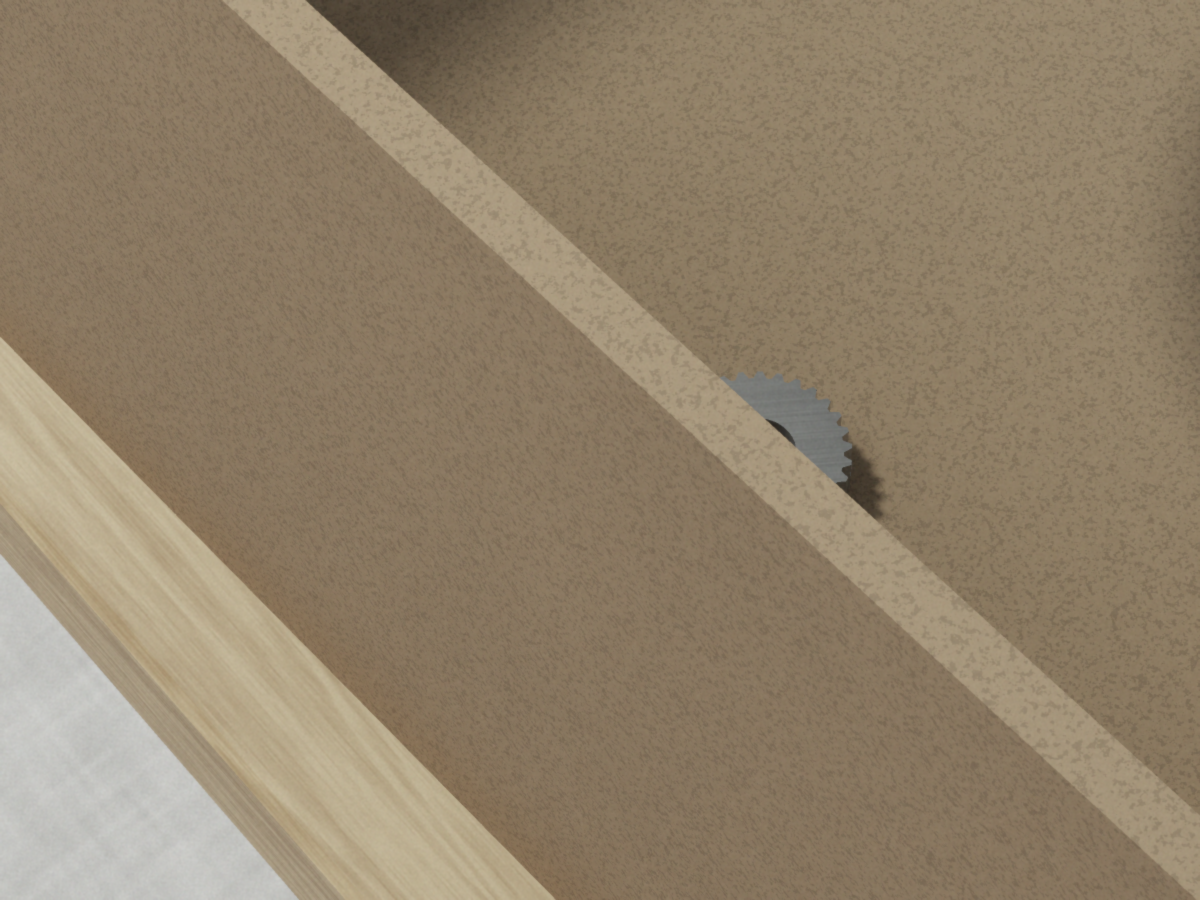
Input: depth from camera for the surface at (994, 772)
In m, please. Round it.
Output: Close to 0.44 m.
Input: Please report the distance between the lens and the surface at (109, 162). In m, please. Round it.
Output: The surface at (109, 162) sits about 0.56 m away.
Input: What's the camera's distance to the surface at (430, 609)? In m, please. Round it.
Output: It's about 0.57 m away.
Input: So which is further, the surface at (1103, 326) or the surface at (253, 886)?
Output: The surface at (253, 886) is further.
